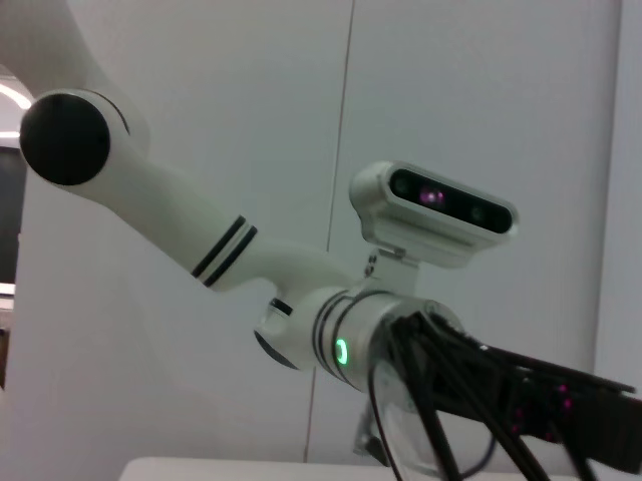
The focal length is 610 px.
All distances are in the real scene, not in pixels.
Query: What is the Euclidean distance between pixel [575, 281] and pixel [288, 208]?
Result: approx. 40.8 cm
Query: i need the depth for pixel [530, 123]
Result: approx. 83.0 cm
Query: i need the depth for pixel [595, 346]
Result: approx. 84.8 cm
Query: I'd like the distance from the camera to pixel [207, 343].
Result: approx. 76.5 cm
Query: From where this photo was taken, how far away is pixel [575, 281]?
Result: approx. 84.3 cm
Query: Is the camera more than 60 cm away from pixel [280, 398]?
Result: yes
